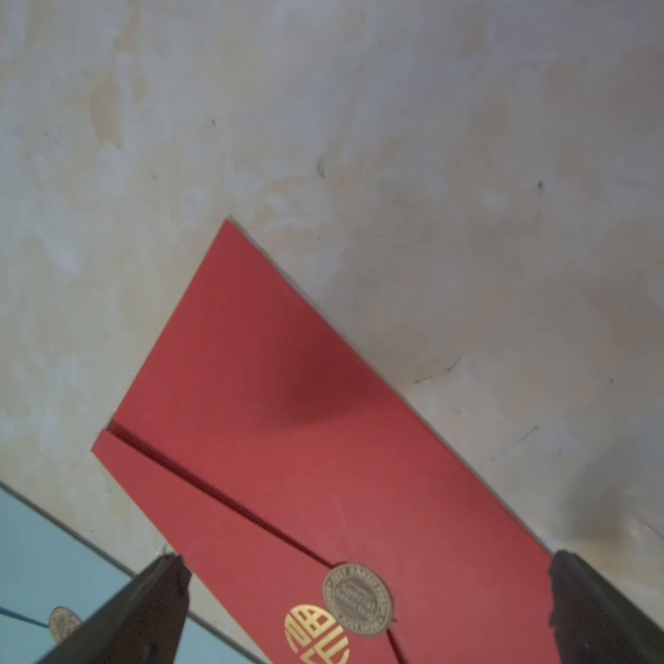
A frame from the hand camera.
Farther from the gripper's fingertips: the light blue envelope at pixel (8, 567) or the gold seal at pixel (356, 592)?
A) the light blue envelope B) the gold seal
A)
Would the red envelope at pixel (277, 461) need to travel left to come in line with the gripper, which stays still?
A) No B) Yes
A)
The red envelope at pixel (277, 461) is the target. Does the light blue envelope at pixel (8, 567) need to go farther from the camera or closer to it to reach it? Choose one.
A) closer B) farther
A)
